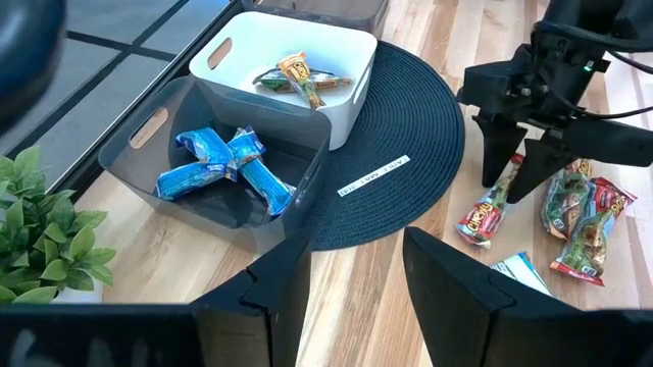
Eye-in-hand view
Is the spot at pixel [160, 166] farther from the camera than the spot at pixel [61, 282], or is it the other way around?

the spot at pixel [160, 166]

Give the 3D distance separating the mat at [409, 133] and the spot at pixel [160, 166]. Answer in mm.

299 mm

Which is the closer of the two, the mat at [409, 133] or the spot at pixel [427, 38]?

the mat at [409, 133]

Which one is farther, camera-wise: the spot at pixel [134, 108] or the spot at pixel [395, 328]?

the spot at pixel [134, 108]

